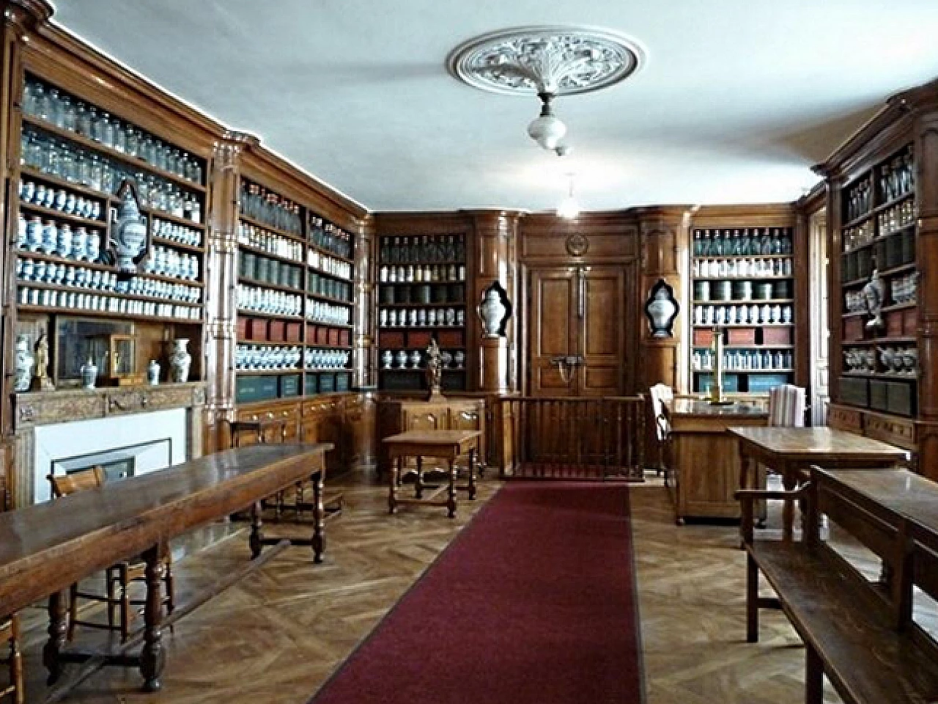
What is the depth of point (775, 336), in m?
8.41
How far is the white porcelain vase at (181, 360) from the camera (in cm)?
542.6
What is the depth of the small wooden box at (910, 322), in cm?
533.2
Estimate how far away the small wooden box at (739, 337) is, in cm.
846.1
